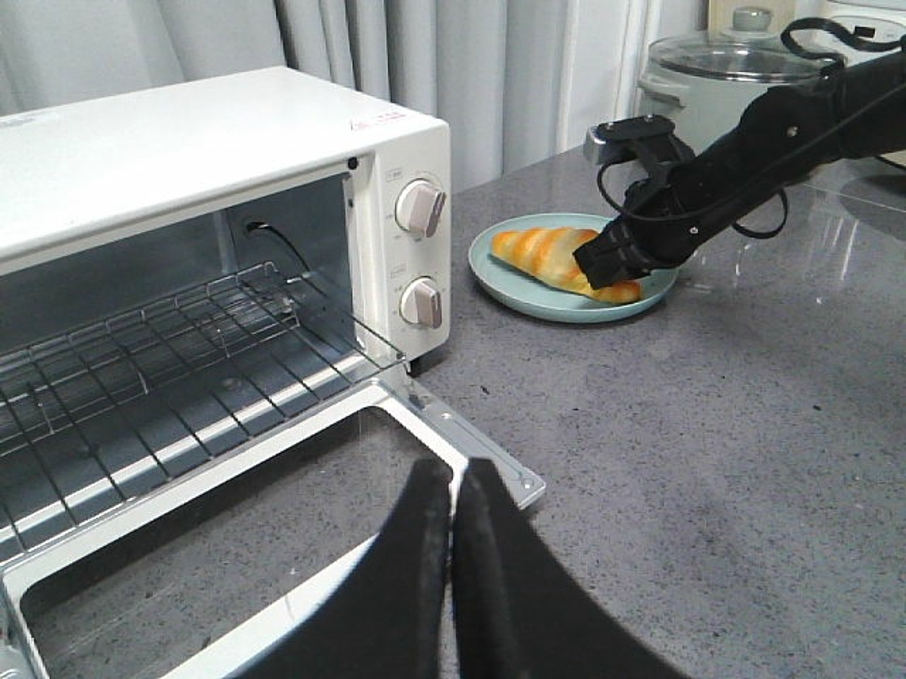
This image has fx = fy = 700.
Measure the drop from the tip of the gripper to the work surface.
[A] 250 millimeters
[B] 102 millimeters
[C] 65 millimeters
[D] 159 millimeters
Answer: [A]
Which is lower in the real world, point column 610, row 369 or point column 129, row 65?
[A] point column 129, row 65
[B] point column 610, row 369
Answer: [B]
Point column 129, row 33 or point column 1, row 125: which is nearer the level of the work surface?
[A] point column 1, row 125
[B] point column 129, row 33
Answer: [A]
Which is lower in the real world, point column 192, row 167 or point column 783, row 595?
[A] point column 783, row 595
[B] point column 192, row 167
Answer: [A]
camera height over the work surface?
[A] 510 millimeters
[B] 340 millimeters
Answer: [B]
